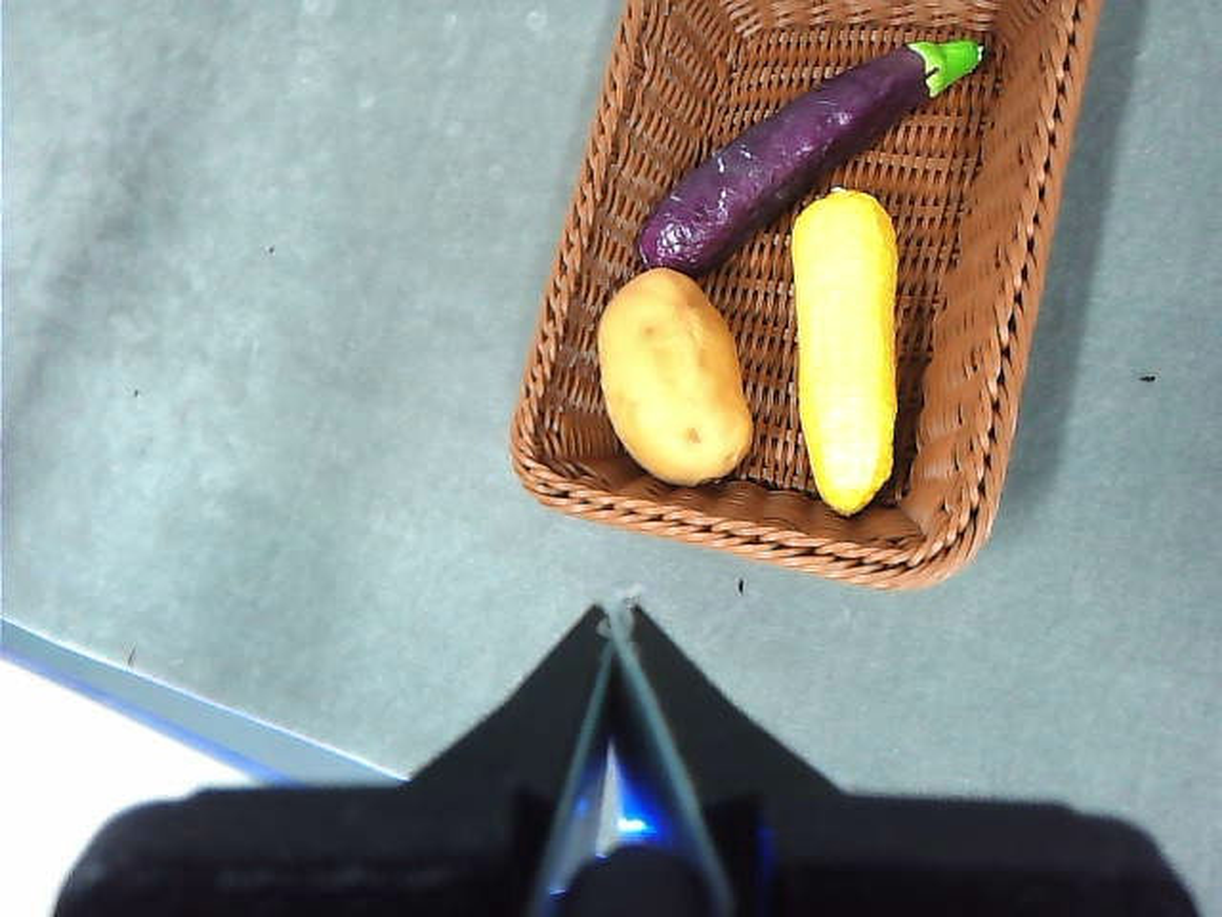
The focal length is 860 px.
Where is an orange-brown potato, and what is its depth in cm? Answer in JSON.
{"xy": [673, 375], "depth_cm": 33.9}
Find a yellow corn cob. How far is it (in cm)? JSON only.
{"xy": [844, 344], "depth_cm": 33.8}
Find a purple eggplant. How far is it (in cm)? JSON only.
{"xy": [793, 155], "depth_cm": 36.2}
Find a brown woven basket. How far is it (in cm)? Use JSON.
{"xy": [575, 344], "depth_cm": 37.7}
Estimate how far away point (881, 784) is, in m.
0.35
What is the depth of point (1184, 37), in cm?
37.0
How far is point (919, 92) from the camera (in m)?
0.37
